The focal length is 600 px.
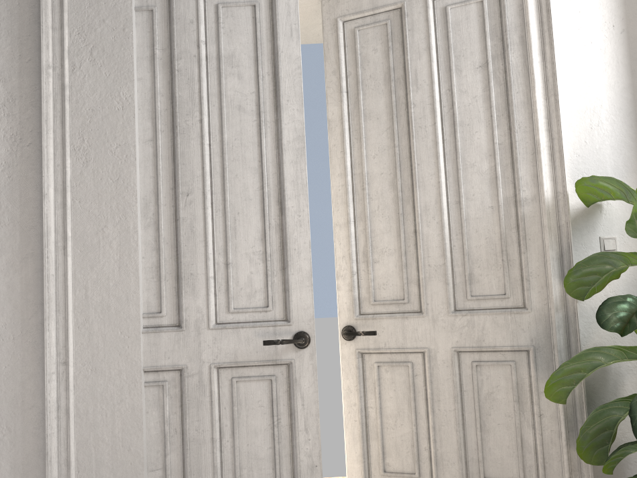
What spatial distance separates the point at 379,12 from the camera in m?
3.17

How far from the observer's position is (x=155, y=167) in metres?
2.81

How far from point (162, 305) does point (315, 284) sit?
41.5 metres

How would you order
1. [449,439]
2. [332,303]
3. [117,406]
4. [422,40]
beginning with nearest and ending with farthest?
[117,406] < [449,439] < [422,40] < [332,303]

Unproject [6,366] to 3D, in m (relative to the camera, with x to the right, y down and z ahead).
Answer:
(-1.40, 0.57, 2.68)

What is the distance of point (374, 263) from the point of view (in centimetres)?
308

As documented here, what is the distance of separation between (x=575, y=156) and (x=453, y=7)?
964 mm

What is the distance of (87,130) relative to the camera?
9.15ft

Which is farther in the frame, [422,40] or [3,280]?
[422,40]

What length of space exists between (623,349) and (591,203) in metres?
0.68

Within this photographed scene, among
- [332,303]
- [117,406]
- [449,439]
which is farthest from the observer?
[332,303]

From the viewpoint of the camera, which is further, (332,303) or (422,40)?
(332,303)

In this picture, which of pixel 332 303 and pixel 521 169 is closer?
pixel 521 169

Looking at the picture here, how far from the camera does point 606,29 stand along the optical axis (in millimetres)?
2837

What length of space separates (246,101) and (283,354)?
3.94 feet

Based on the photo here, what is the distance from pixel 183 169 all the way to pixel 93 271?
621 mm

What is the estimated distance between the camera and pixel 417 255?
299cm

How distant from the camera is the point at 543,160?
2759 millimetres

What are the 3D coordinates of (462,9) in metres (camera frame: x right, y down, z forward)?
(0.72, -1.15, 3.00)

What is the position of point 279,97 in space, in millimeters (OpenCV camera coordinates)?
(-182, -664, 2821)

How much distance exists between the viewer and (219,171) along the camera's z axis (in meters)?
2.81

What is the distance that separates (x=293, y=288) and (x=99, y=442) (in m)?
1.10

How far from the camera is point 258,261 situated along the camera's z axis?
109 inches
